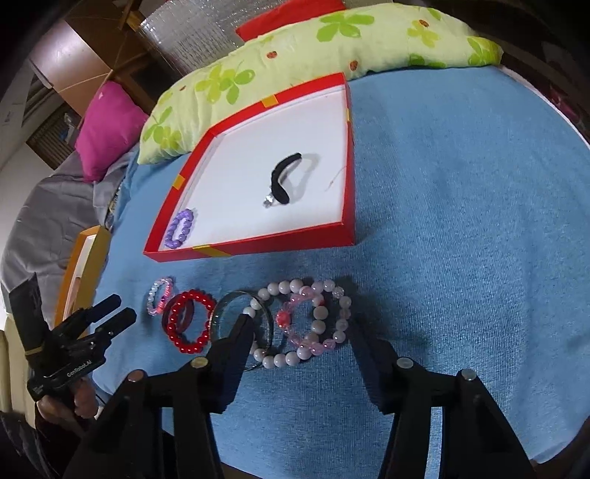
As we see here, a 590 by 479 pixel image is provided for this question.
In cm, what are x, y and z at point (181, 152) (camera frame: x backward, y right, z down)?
(-42.3, -26.8, -24.5)

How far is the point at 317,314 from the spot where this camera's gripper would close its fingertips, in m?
0.02

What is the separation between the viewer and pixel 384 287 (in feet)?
0.45

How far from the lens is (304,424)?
121mm

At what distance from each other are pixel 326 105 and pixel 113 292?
0.49 m

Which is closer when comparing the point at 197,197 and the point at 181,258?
the point at 181,258

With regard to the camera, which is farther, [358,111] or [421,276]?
[358,111]

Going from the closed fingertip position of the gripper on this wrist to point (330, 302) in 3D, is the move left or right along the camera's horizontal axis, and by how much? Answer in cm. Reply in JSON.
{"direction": "right", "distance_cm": 1.9}

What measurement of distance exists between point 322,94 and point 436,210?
25.6cm

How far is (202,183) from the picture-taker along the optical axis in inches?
11.74

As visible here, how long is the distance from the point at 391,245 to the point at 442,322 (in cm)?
6.2

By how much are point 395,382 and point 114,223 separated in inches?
29.52

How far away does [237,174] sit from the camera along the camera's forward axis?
0.26m

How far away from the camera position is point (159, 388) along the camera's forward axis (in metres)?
0.06

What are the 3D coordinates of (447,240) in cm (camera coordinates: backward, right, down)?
(-12.9, 10.0, -1.3)

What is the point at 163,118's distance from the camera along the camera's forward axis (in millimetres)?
371

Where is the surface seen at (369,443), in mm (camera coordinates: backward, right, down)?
(-99, 43, 112)

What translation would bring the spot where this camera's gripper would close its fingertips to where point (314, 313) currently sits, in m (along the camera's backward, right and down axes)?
(-0.013, 0.009, -0.002)

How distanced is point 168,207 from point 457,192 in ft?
1.15

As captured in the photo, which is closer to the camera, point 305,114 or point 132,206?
point 305,114

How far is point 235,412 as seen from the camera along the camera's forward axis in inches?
5.62

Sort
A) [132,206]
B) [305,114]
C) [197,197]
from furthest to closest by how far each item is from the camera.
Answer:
1. [132,206]
2. [197,197]
3. [305,114]

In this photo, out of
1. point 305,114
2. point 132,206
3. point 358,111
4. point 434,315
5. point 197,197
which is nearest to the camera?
point 434,315

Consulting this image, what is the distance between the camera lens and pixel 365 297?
0.14m

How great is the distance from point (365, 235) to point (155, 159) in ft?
1.76

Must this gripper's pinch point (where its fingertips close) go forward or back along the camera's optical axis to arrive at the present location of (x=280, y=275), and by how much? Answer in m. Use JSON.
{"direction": "forward", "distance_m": 0.044}

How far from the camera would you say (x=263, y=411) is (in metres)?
0.14
